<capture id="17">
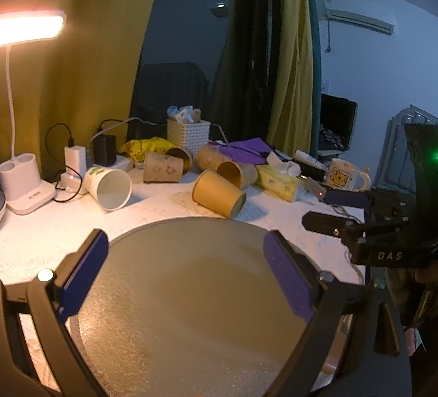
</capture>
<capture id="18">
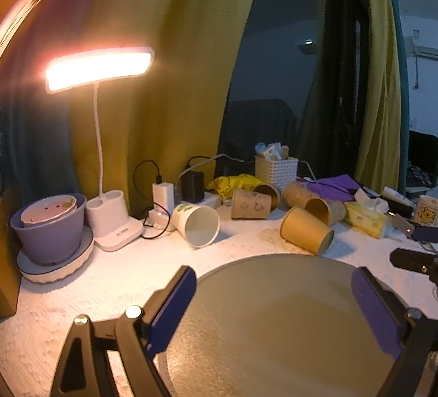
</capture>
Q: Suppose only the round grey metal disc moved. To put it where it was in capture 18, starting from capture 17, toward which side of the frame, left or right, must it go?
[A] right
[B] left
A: A
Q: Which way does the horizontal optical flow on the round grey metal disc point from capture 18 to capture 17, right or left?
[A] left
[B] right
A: A
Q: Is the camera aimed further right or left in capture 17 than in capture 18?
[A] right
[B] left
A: A
